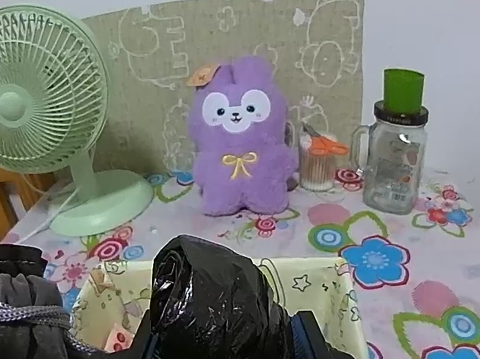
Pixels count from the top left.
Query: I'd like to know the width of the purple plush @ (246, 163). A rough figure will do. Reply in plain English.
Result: To grasp the purple plush @ (246, 163), the gripper must open about 0.12 meters.
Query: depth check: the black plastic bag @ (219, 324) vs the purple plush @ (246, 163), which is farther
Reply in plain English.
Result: Of the black plastic bag @ (219, 324) and the purple plush @ (246, 163), the more distant from the viewpoint is the purple plush.
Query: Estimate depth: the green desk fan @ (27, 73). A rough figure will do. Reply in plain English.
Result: The range from the camera to the green desk fan @ (27, 73) is 0.33 meters.
